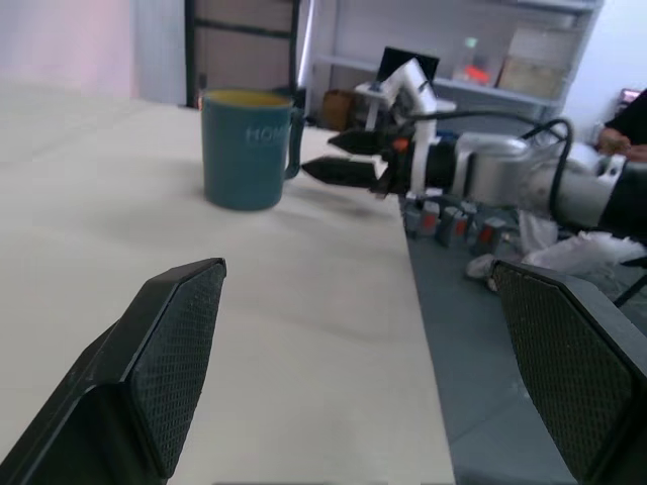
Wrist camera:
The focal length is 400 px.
point (x=206, y=322) z distance from camera (millimeters) ... 88
nearest to cam (point (x=312, y=320)|point (x=534, y=188)) ... point (x=312, y=320)
point (x=265, y=212) or point (x=312, y=451) farther away ... point (x=265, y=212)
Euclidean distance point (x=312, y=451) to point (x=312, y=320) (millimeters) ... 88
viewer distance to point (x=604, y=388) (millimeters) ... 62
measured depth of point (x=261, y=194) (millimeters) ... 371
